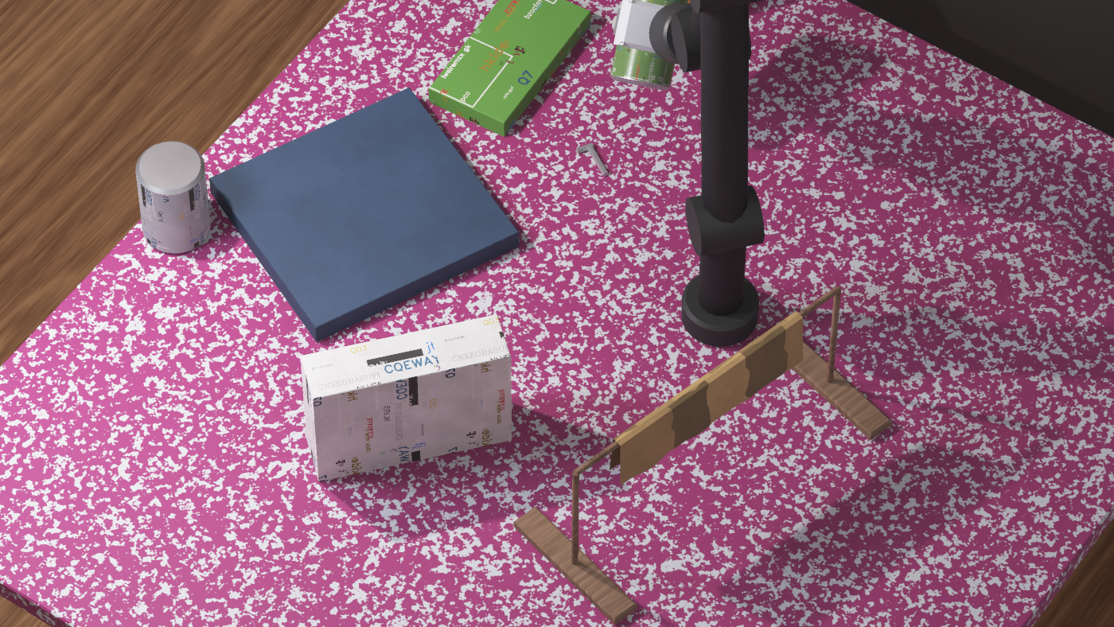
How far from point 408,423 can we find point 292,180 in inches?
15.11

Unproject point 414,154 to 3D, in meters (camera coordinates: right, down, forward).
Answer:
(-0.157, -0.174, 4.875)

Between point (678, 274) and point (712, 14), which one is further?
point (678, 274)

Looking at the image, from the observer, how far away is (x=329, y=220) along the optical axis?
4.820 meters

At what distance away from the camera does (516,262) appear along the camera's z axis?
15.812ft

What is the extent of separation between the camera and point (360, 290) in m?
4.762

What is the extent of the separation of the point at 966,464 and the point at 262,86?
5.391 ft

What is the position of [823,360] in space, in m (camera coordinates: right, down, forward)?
(0.283, 0.050, 4.727)

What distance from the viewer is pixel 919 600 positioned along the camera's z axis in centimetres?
455.9

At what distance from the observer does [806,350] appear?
473.5 cm

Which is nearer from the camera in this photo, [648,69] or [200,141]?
[648,69]

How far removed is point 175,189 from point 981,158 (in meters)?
0.892

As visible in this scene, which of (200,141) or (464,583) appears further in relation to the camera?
(200,141)

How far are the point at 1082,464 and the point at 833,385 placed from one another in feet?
0.901

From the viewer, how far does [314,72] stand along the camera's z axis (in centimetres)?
498.1

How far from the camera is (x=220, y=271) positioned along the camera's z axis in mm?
4811

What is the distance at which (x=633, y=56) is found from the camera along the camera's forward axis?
15.735 ft
